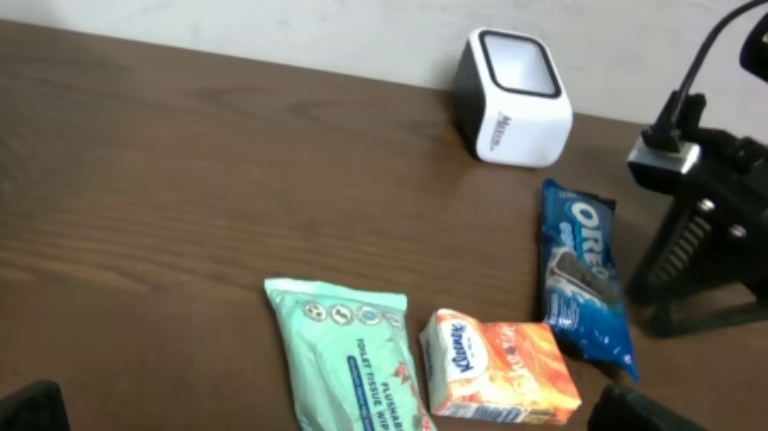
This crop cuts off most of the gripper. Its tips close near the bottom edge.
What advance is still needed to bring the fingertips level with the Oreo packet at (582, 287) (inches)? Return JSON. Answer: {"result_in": 8.9}
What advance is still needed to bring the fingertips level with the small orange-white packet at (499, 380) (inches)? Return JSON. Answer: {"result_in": 5.6}
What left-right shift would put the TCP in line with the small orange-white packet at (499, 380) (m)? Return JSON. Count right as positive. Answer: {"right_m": 0.088}
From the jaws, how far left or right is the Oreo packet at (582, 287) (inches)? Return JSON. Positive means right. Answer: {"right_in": 6.5}
